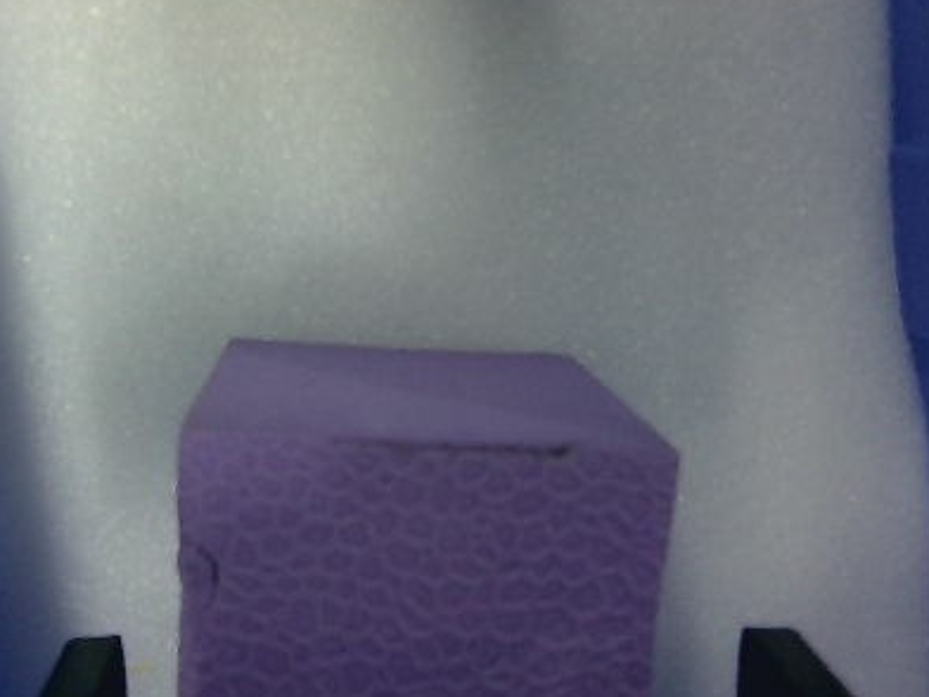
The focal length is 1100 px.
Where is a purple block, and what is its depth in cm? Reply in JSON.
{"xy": [427, 593], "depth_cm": 13.6}
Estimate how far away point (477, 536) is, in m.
0.14
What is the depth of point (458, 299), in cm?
18.7
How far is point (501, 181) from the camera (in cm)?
18.5
